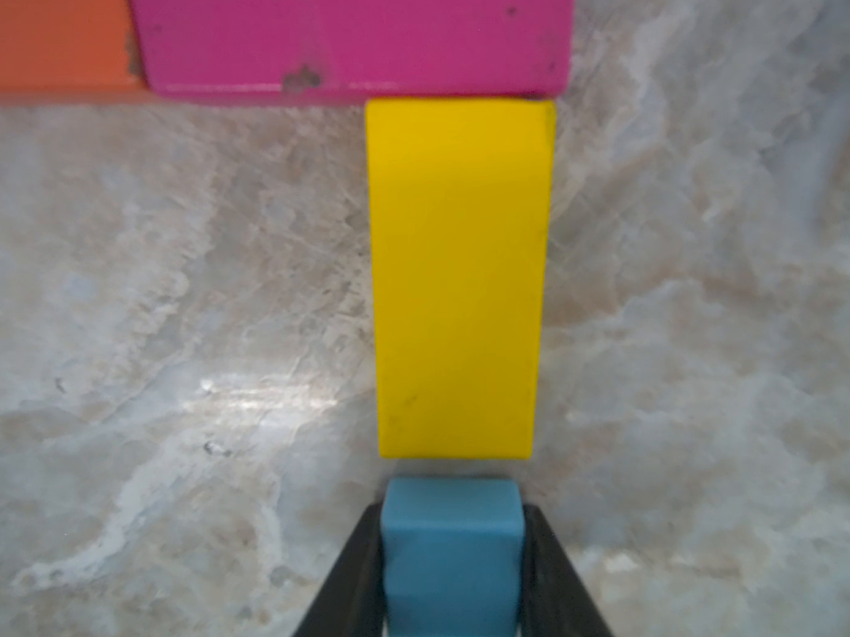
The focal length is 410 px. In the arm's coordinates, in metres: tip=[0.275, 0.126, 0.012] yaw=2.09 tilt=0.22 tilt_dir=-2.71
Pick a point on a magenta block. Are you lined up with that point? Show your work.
Magenta block: pixel (343, 10)
Spot straight below the gripper: (463, 529)
Gap right in the picture ≈ -0.018 m
Gap up in the picture ≈ 0.095 m
Picture right, in the arm's axes = (cos(yaw), sin(yaw)) = (cos(2.09), sin(2.09)) = (-0.496, 0.868)
Picture up, in the arm's axes = (-sin(yaw), cos(yaw)) = (-0.868, -0.496)
Move = gap right × picture right + gap up × picture up = -0.018 × (-0.496, 0.868) + 0.095 × (-0.868, -0.496) = (-0.074, -0.063) m
Target = tip + move = (0.275, 0.126) + (-0.074, -0.063) = (0.201, 0.063) m
Length of the move = √((-0.074)² + (-0.063)²) = 0.097 m
Lined up (within 0.02 m)? 0.097 ≥ 0.02, so no
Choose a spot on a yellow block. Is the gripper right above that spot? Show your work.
Yellow block: pixel (457, 276)
Spot straight below the gripper: (463, 529)
Gap right in the picture ≈ -0.003 m
Gap up in the picture ≈ 0.058 m
Picture right, in the arm's axes = (cos(yaw), sin(yaw)) = (cos(2.09), sin(2.09)) = (-0.496, 0.868)
Picture up, in the arm's axes = (-sin(yaw), cos(yaw)) = (-0.868, -0.496)
Move = gap right × picture right + gap up × picture up = -0.003 × (-0.496, 0.868) + 0.058 × (-0.868, -0.496) = (-0.049, -0.031) m
Target = tip + move = (0.275, 0.126) + (-0.049, -0.031) = (0.226, 0.095) m
Length of the move = √((-0.049)² + (-0.031)²) = 0.058 m
Lined up (within 0.02 m)? 0.058 ≥ 0.02, so no
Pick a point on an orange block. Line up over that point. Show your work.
Orange block: pixel (6, 10)
Spot straight below the gripper: (463, 529)
Gap right in the picture ≈ -0.067 m
Gap up in the picture ≈ 0.095 m
Picture right, in the arm's axes = (cos(yaw), sin(yaw)) = (cos(2.09), sin(2.09)) = (-0.496, 0.868)
Picture up, in the arm's axes = (-sin(yaw), cos(yaw)) = (-0.868, -0.496)
Move = gap right × picture right + gap up × picture up = -0.067 × (-0.496, 0.868) + 0.095 × (-0.868, -0.496) = (-0.049, -0.105) m
Target = tip + move = (0.275, 0.126) + (-0.049, -0.105) = (0.226, 0.021) m
Length of the move = √((-0.049)² + (-0.105)²) = 0.116 m
Already lined up (within 0.02 m)? 0.116 ≥ 0.02, so no
